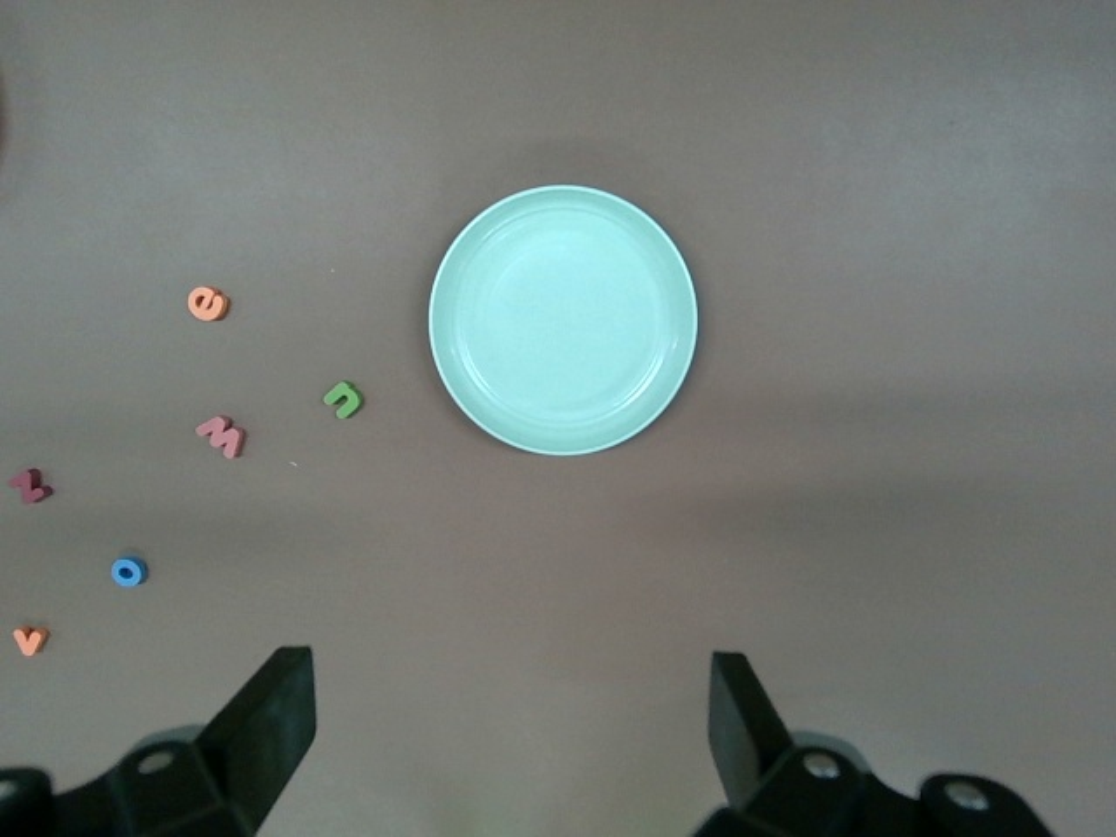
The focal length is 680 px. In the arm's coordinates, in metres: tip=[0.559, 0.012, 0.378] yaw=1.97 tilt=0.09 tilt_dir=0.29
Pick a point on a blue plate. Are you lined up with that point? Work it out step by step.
Blue plate: at (564, 306)
Where the gripper would land: (548, 401)
Offset right in the image ≈ 0.013 m
Offset up in the image ≈ 0.074 m
Image right, in the arm's axes = (cos(yaw), sin(yaw)) = (cos(1.97), sin(1.97)) = (-0.389, 0.921)
Image up, in the arm's axes = (-sin(yaw), cos(yaw)) = (-0.921, -0.389)
Move = offset right × image right + offset up × image up = 0.013 × (-0.389, 0.921) + 0.074 × (-0.921, -0.389) = (-0.073, -0.017) m
Target = tip + move = (0.559, 0.012) + (-0.073, -0.017) = (0.486, -0.005) m
Distance to move = √((-0.073)² + (-0.017)²) = 0.075 m
Lined up (within 0.02 m)? 0.075 ≥ 0.02, so no
